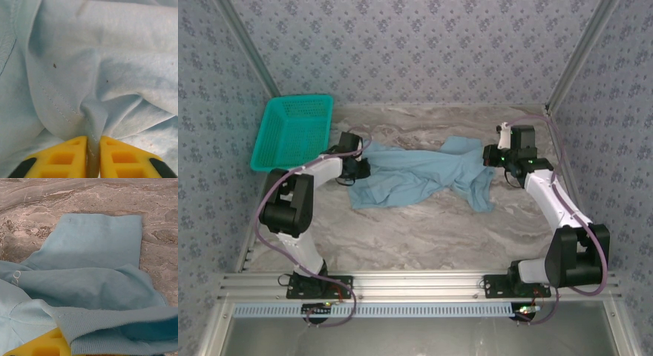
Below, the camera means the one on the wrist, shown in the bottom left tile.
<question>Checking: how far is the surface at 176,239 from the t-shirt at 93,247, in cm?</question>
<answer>roughly 12.0cm</answer>
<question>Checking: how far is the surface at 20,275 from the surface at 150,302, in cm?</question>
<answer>roughly 18.9cm</answer>
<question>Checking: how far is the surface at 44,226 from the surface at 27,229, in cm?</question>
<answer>roughly 3.7cm</answer>
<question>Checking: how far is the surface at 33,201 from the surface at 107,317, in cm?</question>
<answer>roughly 35.8cm</answer>
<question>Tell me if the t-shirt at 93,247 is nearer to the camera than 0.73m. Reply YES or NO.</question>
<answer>YES</answer>
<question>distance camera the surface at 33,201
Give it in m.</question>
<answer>roughly 0.371m</answer>
